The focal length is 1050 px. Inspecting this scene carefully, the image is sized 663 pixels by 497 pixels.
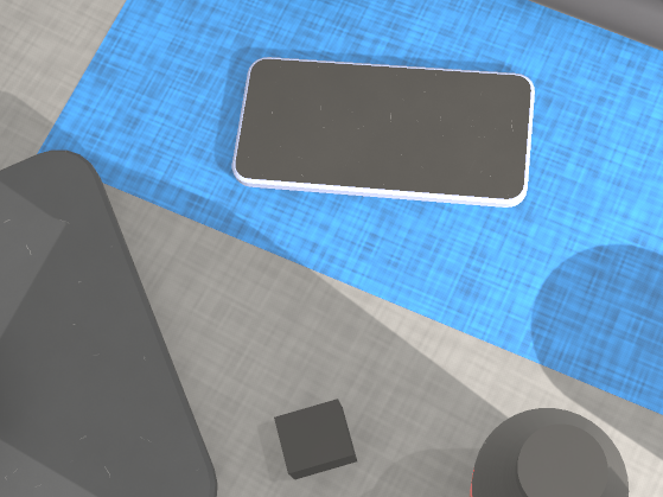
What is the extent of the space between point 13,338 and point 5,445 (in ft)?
0.18

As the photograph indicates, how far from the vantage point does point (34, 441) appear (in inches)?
20.17

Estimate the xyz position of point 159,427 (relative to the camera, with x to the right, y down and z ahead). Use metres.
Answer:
(-0.083, 0.087, 0.508)

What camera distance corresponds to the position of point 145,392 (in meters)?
0.52

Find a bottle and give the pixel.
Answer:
(547,488)

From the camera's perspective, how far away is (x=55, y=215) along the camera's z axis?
21.71 inches

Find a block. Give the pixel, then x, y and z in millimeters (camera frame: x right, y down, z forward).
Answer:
[314,439], at (-8, 89, 486)

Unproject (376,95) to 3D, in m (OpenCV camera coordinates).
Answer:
(0.024, -0.081, 0.557)

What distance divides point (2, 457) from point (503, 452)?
25.9 centimetres

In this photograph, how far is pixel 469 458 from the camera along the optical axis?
19.60 inches

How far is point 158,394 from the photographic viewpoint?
51.4 cm

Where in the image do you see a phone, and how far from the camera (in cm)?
(386, 131), 55.0 cm

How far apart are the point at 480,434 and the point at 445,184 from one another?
128mm

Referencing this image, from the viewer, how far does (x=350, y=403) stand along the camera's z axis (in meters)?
0.51

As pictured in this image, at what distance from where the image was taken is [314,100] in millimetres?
560

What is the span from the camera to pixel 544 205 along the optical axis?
53.5cm
